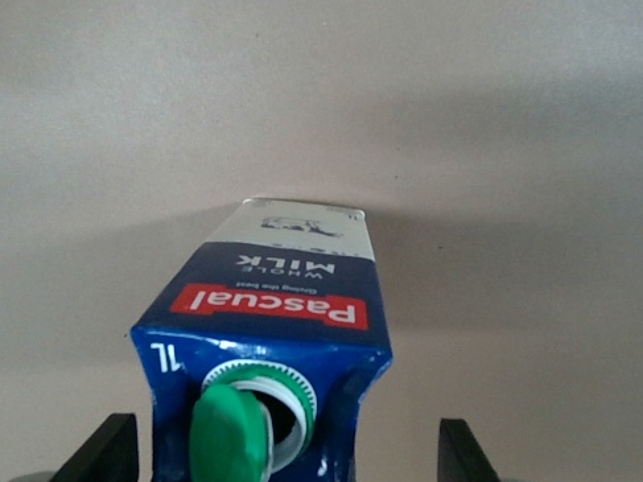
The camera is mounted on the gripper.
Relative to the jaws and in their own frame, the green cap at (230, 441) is 11mm left, 20mm up and 40mm back.
